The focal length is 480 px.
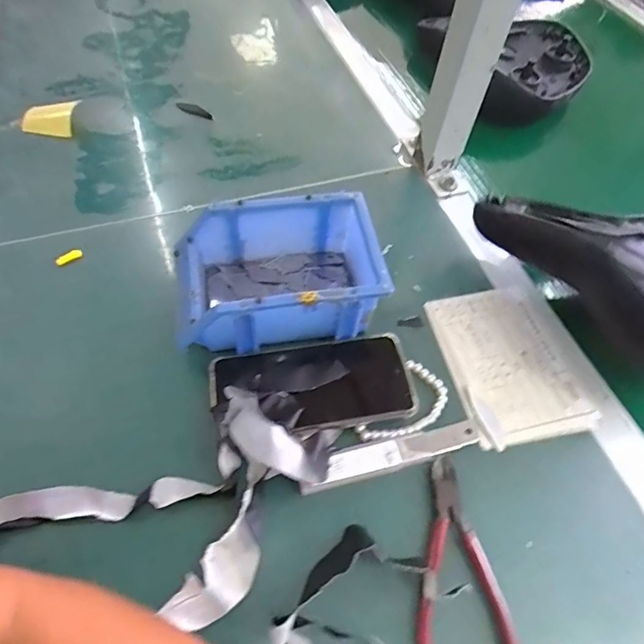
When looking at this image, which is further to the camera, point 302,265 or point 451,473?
point 302,265

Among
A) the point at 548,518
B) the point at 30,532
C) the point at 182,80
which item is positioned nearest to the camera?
the point at 30,532

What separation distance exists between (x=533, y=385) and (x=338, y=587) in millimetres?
241

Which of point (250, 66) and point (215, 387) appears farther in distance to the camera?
point (250, 66)

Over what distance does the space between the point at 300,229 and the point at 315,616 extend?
32.2 centimetres

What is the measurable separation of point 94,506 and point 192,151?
445 millimetres

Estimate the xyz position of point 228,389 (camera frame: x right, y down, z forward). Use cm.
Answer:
(-7.6, 5.5, 38.6)

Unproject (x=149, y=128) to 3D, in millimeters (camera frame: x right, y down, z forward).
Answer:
(-233, -261, 631)

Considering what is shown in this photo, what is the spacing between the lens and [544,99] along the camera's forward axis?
65.2cm

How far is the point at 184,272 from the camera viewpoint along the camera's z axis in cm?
43.2

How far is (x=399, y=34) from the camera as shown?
1.13 m

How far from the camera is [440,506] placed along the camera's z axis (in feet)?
1.18

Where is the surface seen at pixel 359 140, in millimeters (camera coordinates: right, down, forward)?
(53, -256, 675)

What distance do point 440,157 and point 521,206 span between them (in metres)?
0.14

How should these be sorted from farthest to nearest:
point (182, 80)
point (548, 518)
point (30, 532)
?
1. point (182, 80)
2. point (548, 518)
3. point (30, 532)

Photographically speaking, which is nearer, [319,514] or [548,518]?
[319,514]

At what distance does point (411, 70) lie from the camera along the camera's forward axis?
0.83m

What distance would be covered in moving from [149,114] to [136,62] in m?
0.14

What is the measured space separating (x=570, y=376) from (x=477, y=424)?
10.9cm

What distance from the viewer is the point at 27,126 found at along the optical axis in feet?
2.04

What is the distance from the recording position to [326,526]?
348mm

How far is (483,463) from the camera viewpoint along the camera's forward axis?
0.40 meters

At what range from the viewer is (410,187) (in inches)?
22.62
